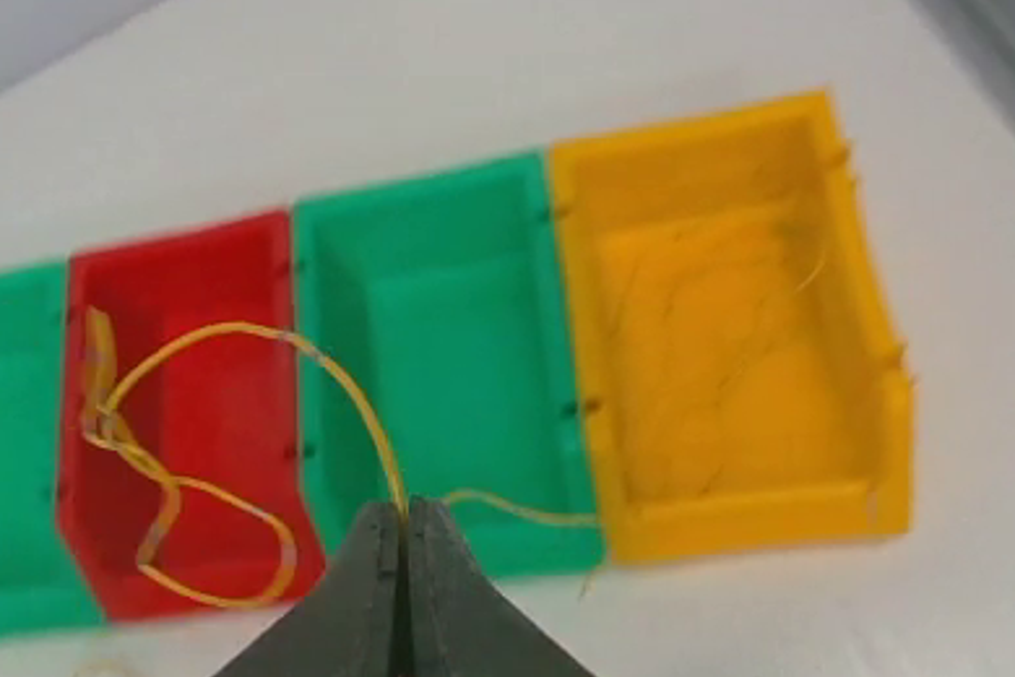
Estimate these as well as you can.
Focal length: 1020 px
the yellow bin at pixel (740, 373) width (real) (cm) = 11.8
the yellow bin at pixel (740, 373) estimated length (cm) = 18.0
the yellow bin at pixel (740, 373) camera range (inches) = 18.2
